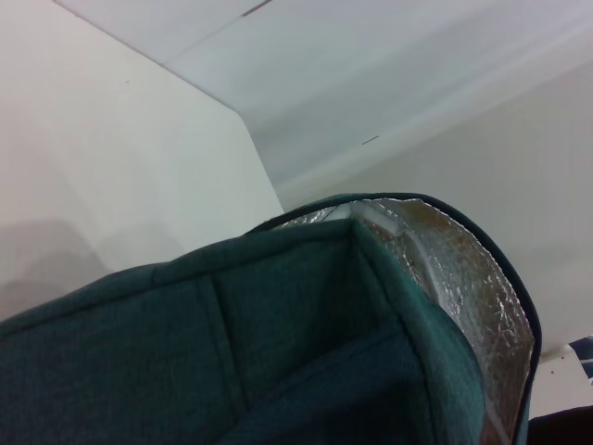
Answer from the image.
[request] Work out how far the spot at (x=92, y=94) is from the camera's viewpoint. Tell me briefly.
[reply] Roughly 16.8 inches.
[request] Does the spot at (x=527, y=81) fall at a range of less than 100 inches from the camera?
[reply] Yes.
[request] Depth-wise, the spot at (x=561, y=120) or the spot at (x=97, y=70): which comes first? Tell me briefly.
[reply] Looks like the spot at (x=97, y=70).
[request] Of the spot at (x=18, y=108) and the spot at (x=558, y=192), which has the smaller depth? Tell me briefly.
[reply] That's the spot at (x=18, y=108).
